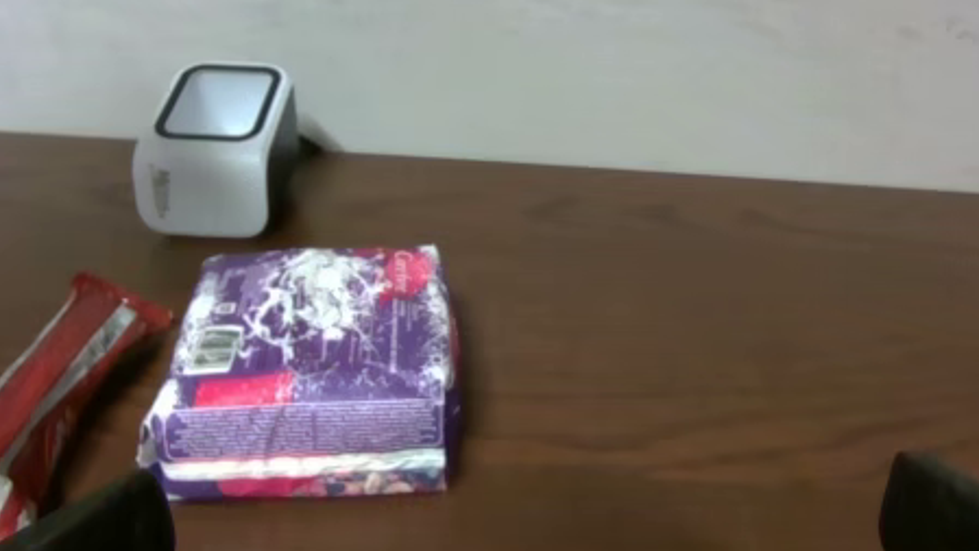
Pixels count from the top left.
**Give the position of the purple snack pack in the camera frame (x right, y down, z forward), in cm.**
(-7.8, 5.1, 27.0)

**camera frame is x right, y down, z forward. where is the white barcode scanner, in cm?**
(-18.9, -7.6, 45.2)

